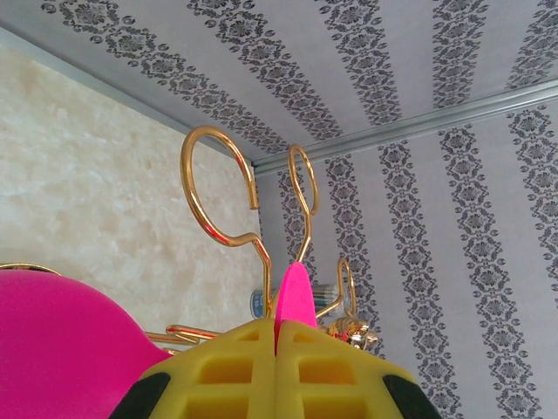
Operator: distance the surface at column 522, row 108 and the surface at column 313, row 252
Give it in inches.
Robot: 21.5 inches
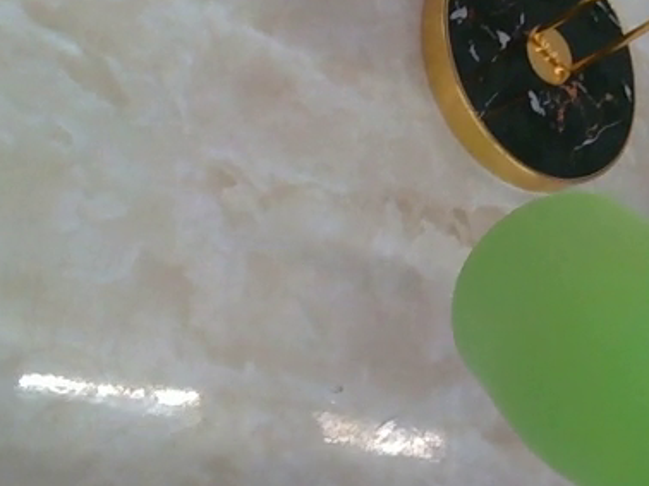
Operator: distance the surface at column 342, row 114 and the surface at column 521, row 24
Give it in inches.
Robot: 5.0 inches
